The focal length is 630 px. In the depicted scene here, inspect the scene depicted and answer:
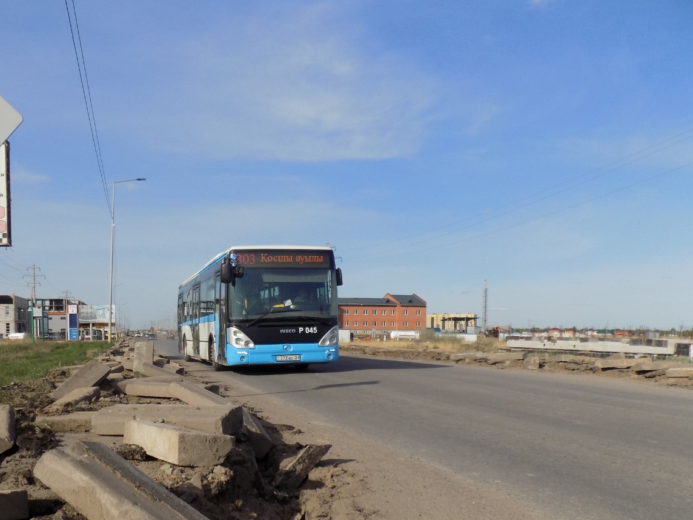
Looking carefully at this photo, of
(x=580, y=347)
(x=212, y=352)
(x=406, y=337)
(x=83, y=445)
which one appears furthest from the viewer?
(x=406, y=337)

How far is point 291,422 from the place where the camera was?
8.74 m

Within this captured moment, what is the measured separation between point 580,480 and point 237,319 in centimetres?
1195

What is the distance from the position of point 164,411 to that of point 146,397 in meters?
3.59

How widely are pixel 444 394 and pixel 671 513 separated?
742 cm

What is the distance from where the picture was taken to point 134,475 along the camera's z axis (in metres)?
3.52

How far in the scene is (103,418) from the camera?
610cm

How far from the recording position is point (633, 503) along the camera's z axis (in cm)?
481

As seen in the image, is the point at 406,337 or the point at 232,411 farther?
the point at 406,337

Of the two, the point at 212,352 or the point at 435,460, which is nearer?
the point at 435,460

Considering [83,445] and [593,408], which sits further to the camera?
[593,408]

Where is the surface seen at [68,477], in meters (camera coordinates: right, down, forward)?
(-1.52, 1.19, 3.46)

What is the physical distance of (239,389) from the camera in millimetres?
13454

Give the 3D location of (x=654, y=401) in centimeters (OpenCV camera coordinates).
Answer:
(550, 253, 1119)

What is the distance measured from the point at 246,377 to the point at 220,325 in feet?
5.38

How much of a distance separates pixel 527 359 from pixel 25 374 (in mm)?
15261

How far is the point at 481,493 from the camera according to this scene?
5.05 metres

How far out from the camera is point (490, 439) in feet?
24.1

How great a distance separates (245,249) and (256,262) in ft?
1.81

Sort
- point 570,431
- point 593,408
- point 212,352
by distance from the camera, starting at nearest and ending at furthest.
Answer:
point 570,431, point 593,408, point 212,352

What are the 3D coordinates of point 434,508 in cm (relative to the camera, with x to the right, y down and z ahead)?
(65, 183, 464)

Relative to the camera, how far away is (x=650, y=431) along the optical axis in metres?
7.92

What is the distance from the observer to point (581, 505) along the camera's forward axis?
15.7 ft
